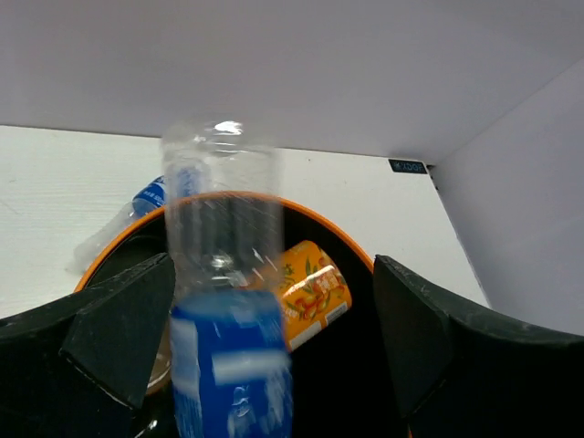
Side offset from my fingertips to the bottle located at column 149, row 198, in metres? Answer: 0.159 metres left
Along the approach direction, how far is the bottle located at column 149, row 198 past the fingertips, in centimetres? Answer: 21.0 centimetres
